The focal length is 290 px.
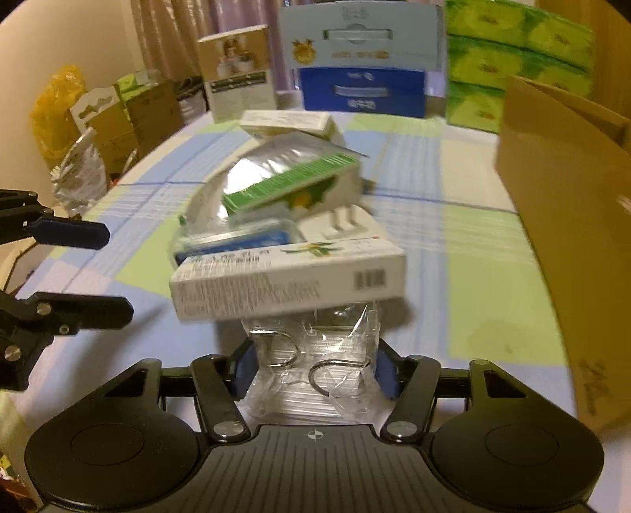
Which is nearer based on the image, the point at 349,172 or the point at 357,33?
the point at 349,172

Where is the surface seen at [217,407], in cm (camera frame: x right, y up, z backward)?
(-2.4, -3.3, -6.4)

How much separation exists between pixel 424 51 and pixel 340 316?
454 mm

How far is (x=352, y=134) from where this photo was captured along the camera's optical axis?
1.328 ft

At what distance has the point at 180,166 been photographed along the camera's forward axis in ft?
1.311

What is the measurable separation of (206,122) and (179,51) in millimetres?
1340

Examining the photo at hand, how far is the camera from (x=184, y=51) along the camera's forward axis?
1.235 m

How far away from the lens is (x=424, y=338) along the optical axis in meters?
0.175

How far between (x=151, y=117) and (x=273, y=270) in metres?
1.232

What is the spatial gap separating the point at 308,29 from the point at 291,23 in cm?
3.4

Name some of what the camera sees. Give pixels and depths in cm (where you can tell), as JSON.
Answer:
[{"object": "white barcoded box", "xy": [292, 284], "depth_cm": 14.8}, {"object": "open cardboard box", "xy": [568, 205]}, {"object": "green box", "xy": [292, 185], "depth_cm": 21.3}]

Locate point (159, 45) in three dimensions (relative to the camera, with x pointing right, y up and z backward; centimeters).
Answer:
(-94.1, 137.8, -121.6)

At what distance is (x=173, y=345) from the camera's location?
18.7 cm

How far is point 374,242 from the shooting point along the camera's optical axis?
0.165m

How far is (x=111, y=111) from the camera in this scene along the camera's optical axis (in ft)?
2.699

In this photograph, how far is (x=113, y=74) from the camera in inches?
46.22

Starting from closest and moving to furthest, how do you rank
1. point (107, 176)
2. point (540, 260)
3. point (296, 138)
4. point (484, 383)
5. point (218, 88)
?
point (484, 383) < point (540, 260) < point (296, 138) < point (218, 88) < point (107, 176)

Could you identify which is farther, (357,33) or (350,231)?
(357,33)
